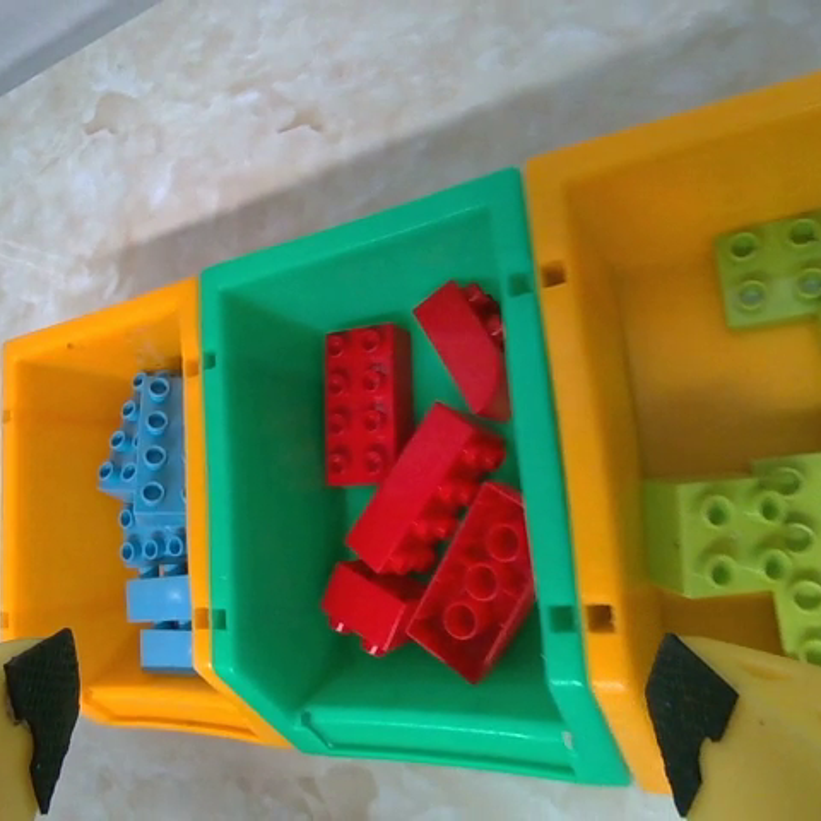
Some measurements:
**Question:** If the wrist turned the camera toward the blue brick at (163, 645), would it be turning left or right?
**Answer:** left

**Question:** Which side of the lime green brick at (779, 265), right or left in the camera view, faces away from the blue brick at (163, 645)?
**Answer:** right

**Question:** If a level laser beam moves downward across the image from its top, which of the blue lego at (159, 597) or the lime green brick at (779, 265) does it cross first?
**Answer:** the lime green brick

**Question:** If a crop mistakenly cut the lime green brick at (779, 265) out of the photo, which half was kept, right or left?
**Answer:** left

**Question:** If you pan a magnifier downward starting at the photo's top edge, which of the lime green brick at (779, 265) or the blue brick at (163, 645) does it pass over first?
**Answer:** the lime green brick

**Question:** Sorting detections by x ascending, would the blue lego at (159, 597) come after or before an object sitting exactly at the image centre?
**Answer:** before

